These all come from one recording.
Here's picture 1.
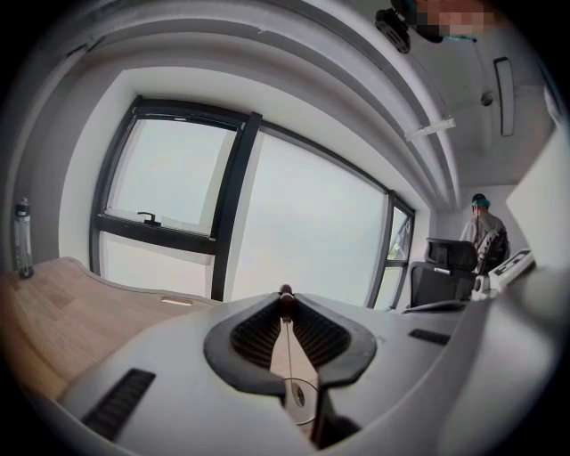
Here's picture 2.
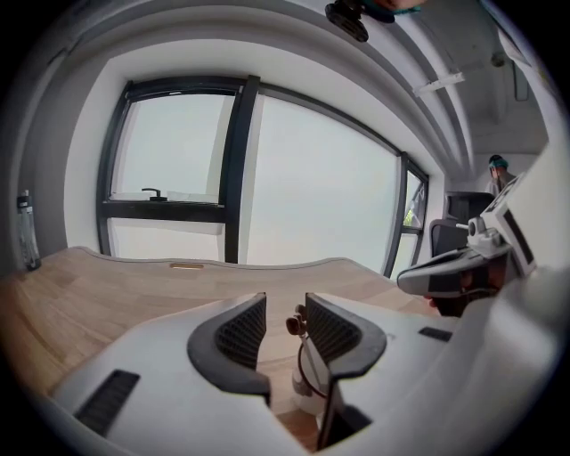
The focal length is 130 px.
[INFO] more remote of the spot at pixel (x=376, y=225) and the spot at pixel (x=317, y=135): spot at pixel (x=376, y=225)
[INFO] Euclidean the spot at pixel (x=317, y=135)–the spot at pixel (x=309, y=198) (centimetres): 48.8
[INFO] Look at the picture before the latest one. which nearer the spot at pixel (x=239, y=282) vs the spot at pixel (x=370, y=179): spot at pixel (x=239, y=282)
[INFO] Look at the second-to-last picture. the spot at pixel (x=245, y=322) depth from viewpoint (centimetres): 5.8
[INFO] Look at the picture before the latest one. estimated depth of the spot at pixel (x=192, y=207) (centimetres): 72.5
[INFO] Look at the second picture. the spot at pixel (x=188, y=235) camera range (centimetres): 70.5
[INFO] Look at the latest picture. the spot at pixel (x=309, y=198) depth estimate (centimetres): 93.4
